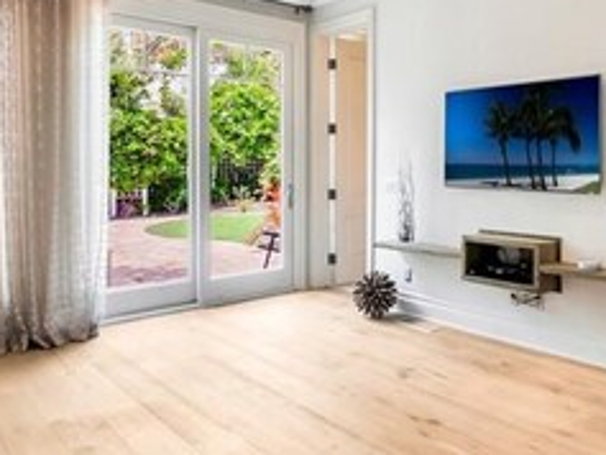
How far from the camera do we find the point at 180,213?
513 cm

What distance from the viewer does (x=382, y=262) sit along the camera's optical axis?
16.6 ft

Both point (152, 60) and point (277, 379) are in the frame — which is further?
point (152, 60)

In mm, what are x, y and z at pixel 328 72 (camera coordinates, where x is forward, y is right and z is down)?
(5663, 286, -1480)

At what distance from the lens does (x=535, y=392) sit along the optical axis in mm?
3096

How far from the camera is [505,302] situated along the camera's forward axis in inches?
157

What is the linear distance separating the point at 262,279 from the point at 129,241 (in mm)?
1203

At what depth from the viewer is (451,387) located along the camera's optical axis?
3.25 metres

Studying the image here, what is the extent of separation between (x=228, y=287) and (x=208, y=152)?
45.7 inches

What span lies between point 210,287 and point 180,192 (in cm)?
83

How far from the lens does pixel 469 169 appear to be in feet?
13.4

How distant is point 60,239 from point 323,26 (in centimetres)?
275

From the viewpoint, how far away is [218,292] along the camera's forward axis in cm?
538

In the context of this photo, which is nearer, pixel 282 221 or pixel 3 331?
pixel 3 331

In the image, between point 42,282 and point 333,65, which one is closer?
point 42,282

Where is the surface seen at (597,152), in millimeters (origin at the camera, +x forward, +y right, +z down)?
(3237, 1721, -440)

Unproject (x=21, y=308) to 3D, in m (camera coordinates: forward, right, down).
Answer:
(4.43, -1.71, 0.47)

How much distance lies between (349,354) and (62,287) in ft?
6.53

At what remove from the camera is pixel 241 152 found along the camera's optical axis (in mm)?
5364

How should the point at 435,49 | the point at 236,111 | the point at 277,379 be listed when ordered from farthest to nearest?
the point at 236,111 > the point at 435,49 > the point at 277,379

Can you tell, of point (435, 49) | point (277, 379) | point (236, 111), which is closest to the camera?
point (277, 379)

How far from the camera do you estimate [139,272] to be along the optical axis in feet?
16.6

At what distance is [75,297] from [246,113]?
6.38 ft
